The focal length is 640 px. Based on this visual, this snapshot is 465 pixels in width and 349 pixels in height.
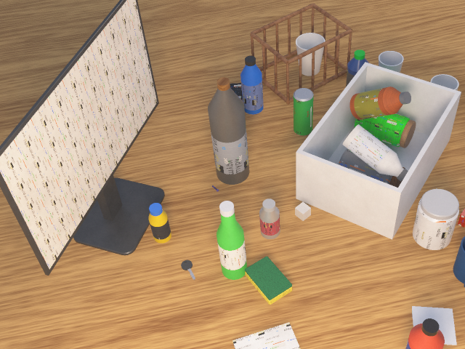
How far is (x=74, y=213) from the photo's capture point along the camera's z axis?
1.41 m

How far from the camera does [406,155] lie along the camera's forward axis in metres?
1.70

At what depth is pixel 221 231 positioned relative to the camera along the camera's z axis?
1379mm

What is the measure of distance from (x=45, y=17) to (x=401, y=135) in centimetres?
133.6

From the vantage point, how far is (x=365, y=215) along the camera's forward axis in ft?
5.01

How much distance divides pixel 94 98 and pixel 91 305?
0.47 meters

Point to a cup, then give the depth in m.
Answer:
[306, 44], 1.951 m

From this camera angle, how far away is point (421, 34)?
2055mm

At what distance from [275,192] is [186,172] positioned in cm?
25.0

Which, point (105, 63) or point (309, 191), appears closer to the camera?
point (105, 63)

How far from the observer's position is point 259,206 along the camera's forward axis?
1630 mm

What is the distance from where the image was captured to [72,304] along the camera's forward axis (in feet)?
4.84

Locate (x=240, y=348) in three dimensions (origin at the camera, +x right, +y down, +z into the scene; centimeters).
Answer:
(1.8, 36.8, 136.1)

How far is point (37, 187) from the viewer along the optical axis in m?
1.25

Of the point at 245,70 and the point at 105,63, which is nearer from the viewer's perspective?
the point at 105,63

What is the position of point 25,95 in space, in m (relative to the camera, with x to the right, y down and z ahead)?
(-0.643, -0.244, 1.995)

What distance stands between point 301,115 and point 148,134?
44.0 centimetres

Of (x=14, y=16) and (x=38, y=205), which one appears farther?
(x=14, y=16)
